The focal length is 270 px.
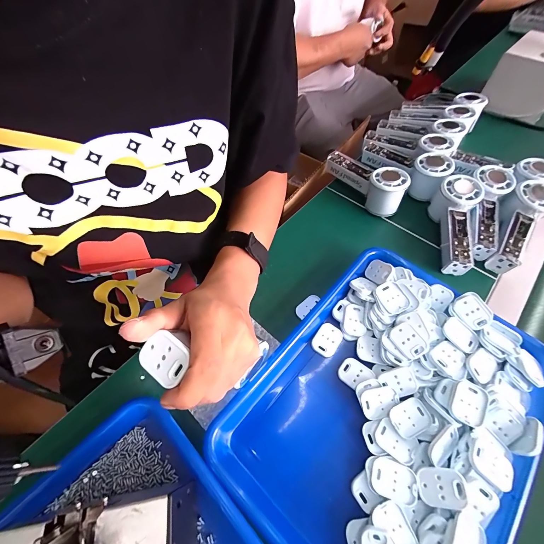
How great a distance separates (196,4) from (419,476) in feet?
1.368

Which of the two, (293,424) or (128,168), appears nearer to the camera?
(128,168)

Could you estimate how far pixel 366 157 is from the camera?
1.670 feet

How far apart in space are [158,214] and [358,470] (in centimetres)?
31.9

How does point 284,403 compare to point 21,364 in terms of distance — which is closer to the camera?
point 21,364

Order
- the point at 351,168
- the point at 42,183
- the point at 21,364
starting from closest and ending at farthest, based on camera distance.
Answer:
1. the point at 21,364
2. the point at 42,183
3. the point at 351,168

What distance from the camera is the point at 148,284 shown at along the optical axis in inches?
13.74

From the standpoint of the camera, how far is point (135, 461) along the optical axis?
0.272 m

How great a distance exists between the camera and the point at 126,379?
1.055 ft

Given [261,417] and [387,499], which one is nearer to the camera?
[387,499]

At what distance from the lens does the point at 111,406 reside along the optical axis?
30.6 cm

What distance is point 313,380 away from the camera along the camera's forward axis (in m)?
0.319

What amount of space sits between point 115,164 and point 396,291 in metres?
0.322

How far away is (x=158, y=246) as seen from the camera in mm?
284

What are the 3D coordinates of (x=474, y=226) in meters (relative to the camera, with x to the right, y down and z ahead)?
(0.294, -0.066, 0.392)

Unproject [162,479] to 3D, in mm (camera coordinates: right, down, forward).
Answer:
(-107, 203, 263)

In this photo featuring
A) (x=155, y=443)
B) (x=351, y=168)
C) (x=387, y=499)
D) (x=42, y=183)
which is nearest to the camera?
(x=42, y=183)

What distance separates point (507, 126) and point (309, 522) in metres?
0.846

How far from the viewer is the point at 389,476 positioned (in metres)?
0.254

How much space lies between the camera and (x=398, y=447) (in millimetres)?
267

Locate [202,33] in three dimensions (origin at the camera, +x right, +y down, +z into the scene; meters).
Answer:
(-0.048, -0.163, 0.185)

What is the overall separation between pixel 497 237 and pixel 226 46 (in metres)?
0.409

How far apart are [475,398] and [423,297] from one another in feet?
0.371
